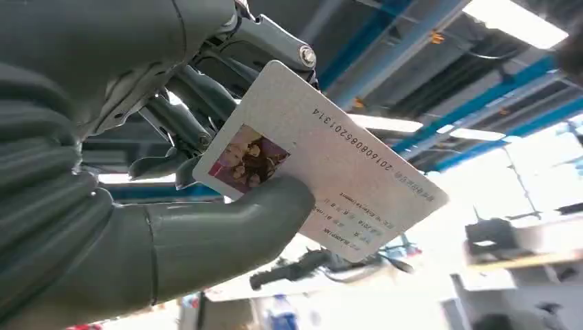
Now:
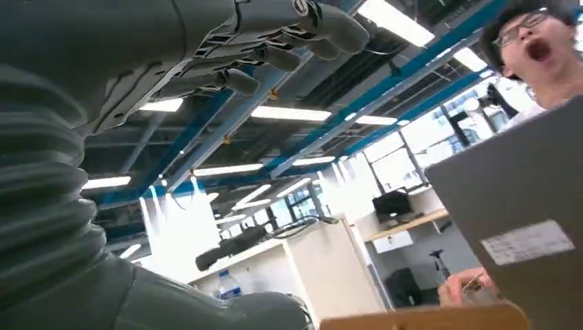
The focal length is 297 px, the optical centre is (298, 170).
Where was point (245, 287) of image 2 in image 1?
[300, 314]
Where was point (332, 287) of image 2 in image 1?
out of view
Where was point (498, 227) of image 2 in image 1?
out of view
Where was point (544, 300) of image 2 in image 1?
out of view
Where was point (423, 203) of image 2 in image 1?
[534, 239]
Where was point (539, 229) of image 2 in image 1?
out of view
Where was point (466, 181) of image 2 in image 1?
out of view
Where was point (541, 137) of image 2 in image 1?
out of view
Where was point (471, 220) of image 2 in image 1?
out of view
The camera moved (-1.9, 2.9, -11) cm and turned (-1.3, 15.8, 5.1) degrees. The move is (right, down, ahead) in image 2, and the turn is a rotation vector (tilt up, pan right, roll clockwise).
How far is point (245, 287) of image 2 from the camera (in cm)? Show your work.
In image 1: (300, 314)
Lens distortion: small
With the camera's turn undone = (300, 314) rotated by (1.3, -15.8, -5.1) degrees = (230, 313)
Disparity in y = 313 - 287 = 26 px
Pixels from centre = 313 - 170 = 143 px
Depth = (focal length * move down - pixels from centre * move ahead) / disparity = (297 * 2.9 - 143 * (-11)) / 26 = (861.3 - (-1573)) / 26 = 2434.3 / 26 = 93.6 cm
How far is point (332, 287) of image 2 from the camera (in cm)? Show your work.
In image 1: out of view, so can't triangulate
Depth: about 59.1 cm
